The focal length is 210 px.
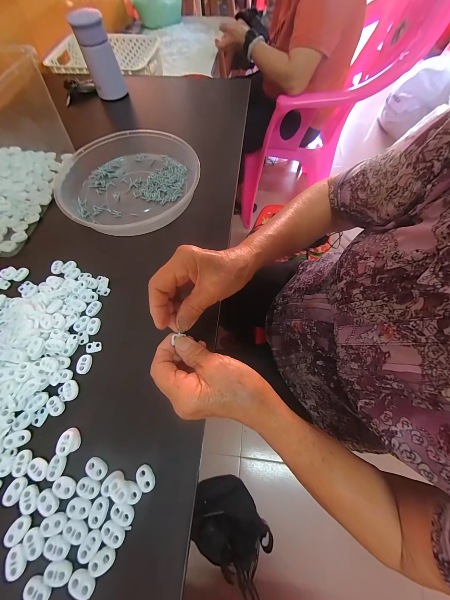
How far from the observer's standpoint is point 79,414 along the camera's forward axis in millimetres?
241

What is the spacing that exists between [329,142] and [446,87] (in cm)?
119.7

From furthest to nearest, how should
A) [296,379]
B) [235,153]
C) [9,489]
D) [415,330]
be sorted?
[235,153] > [296,379] > [9,489] > [415,330]

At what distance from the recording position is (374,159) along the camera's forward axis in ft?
0.790

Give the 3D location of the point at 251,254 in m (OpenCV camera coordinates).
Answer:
(0.029, -0.049, 0.232)

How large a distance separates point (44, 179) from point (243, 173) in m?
0.918

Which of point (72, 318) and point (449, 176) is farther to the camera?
point (72, 318)

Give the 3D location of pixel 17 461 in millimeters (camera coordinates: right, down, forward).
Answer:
(-213, 165, 219)

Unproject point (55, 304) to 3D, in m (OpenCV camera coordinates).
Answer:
(-0.227, 0.006, 0.286)

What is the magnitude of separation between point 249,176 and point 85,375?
116.9cm

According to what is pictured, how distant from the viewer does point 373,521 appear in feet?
0.646

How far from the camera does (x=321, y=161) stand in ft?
3.669

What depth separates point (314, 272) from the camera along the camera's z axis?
0.376 metres

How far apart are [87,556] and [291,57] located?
1.194 metres

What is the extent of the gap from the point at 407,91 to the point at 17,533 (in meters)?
2.539

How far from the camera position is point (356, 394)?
0.767ft

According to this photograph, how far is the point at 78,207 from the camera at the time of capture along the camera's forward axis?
36.7cm

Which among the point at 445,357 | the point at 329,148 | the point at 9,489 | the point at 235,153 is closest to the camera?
the point at 445,357

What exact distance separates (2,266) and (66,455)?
290 mm

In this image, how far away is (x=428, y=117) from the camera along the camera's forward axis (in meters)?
0.713

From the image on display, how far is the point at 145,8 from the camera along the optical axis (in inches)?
39.10

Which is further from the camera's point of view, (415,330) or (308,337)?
(308,337)

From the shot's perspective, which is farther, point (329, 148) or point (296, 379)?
point (329, 148)
